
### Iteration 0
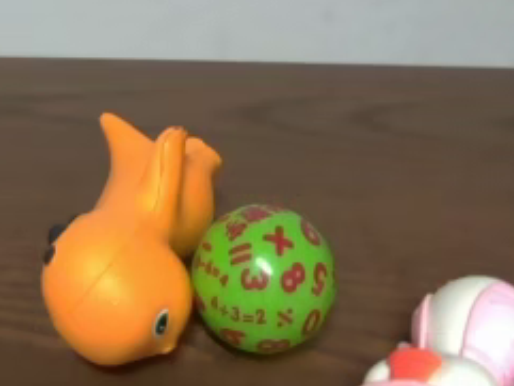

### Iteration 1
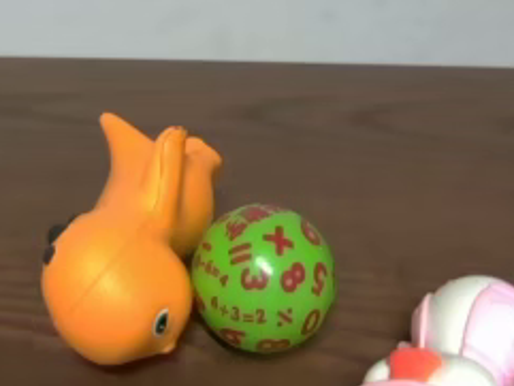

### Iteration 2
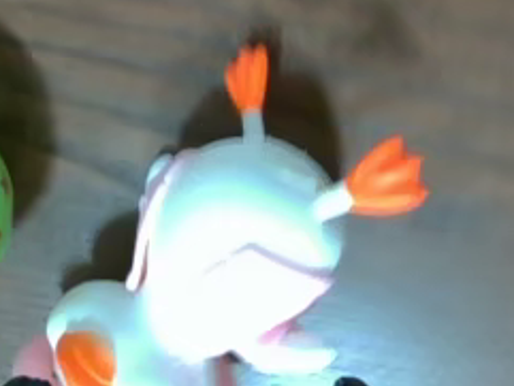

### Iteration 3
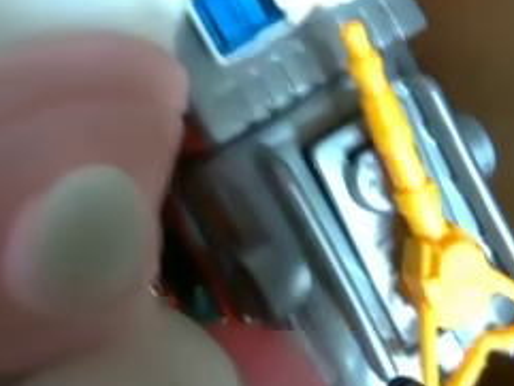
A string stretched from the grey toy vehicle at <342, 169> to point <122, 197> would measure 4.0 cm.
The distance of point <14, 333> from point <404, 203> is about 6.0 cm.
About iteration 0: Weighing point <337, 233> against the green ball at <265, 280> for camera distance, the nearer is the green ball at <265, 280>.
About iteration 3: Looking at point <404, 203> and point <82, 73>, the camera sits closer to point <82, 73>.
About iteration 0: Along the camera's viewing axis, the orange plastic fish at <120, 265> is 29.5 cm out.
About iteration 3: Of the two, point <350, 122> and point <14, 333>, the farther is point <350, 122>.
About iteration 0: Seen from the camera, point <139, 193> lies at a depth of 33.1 cm.
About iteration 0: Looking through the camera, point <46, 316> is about 34.8 cm away.
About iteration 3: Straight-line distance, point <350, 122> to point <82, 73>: 4.6 cm.
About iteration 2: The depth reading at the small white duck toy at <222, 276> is 17.4 cm.
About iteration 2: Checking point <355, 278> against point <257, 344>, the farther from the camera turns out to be point <355, 278>.
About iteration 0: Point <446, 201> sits 44.9 cm from the camera.
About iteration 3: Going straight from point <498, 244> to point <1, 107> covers 8.1 cm.
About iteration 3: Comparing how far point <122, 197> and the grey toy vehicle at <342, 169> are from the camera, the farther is the grey toy vehicle at <342, 169>.
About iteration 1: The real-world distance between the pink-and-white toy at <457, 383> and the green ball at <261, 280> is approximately 8.5 cm.
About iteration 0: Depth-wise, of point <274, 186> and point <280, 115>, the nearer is point <274, 186>.
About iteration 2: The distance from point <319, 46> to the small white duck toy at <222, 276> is 7.8 cm.
